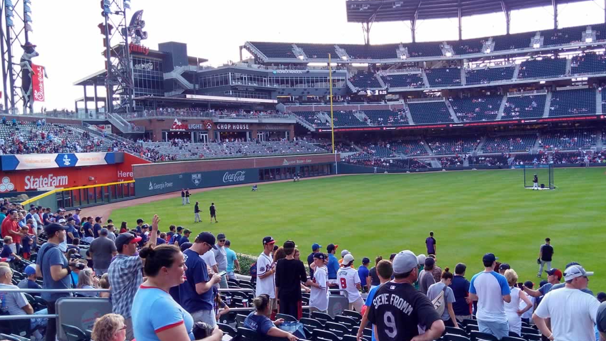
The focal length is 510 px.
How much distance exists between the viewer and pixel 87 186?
1583 inches

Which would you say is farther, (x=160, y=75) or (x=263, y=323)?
(x=160, y=75)

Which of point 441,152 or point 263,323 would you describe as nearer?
point 263,323

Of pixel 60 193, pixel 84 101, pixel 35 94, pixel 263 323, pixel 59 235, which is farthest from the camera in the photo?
pixel 84 101

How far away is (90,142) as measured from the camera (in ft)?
151

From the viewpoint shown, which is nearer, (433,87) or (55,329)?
(55,329)

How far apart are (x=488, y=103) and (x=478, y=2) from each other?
13883 millimetres

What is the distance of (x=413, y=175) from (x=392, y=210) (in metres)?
27.1

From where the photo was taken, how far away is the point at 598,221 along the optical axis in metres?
22.7

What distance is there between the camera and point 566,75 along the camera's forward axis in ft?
216

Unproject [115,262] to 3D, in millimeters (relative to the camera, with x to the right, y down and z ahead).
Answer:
(-2109, 1044, 5809)

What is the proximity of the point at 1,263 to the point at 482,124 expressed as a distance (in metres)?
67.3

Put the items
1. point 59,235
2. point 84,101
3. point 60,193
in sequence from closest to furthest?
point 59,235 → point 60,193 → point 84,101

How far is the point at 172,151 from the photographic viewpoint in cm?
5477

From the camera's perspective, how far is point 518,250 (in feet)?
59.8

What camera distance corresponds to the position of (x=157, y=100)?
68.6 meters

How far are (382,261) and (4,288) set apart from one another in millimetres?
4814

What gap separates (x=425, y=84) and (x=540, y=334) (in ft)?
231

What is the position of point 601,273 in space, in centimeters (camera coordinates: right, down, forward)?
(887, 306, 1462)

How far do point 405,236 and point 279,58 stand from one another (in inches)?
2402

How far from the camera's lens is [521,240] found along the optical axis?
781 inches

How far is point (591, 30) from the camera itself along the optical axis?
67116 mm

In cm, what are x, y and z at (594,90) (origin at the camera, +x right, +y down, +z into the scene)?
(3797, -1036, 6491)
